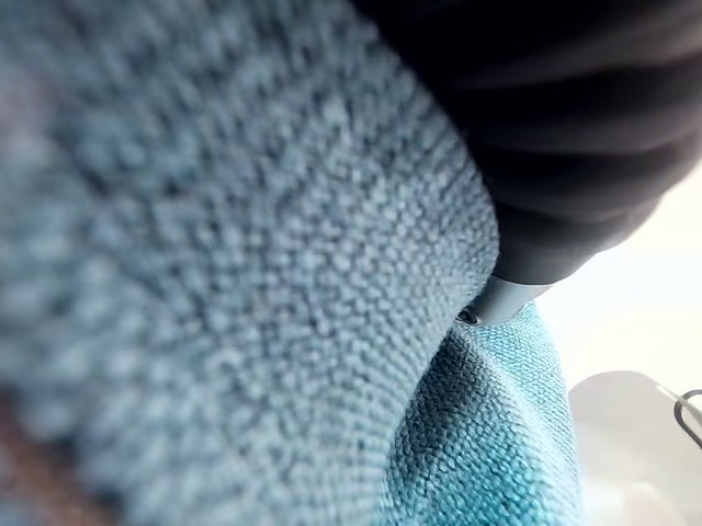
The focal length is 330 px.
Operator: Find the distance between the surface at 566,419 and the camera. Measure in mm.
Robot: Roughly 115mm from the viewpoint.
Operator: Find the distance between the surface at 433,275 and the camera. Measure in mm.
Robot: Roughly 80mm from the viewpoint.
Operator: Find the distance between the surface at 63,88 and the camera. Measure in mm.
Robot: Roughly 44mm from the viewpoint.
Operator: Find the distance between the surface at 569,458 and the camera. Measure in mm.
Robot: Roughly 103mm from the viewpoint.
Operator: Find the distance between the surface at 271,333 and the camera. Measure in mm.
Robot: Roughly 62mm from the viewpoint.
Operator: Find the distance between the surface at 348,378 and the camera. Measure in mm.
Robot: Roughly 71mm from the viewpoint.
